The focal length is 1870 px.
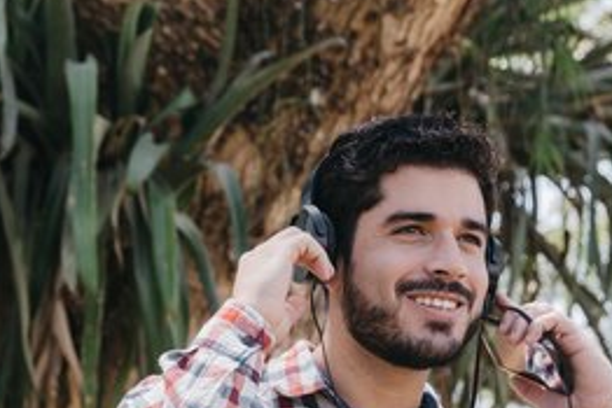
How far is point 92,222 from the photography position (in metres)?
2.91

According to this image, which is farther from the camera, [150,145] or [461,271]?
[150,145]

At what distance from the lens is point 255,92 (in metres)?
3.29

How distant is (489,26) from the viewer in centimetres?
393

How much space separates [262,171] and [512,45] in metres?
0.78

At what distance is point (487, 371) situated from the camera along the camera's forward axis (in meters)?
4.05

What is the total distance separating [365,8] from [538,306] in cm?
172

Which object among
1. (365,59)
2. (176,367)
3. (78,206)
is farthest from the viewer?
(365,59)

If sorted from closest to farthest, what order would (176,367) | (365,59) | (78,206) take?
1. (176,367)
2. (78,206)
3. (365,59)

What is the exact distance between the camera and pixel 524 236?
391cm

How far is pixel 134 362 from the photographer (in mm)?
3197

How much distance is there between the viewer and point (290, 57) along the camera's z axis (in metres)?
3.26

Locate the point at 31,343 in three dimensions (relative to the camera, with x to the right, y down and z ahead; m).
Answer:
(-0.45, 0.23, 3.07)

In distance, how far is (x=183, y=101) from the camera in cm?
321

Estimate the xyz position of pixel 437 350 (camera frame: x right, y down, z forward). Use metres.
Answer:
(0.11, 0.13, 1.60)

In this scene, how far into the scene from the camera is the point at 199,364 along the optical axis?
1.57 metres

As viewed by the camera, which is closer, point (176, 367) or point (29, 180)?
point (176, 367)

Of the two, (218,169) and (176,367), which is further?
(218,169)

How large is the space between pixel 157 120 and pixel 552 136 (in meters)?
1.05

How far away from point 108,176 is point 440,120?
1.46 m

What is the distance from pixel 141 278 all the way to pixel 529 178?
126cm

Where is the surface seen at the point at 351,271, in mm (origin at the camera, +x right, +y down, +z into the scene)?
(41, 60, 1662)

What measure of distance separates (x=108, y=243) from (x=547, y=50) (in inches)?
49.8
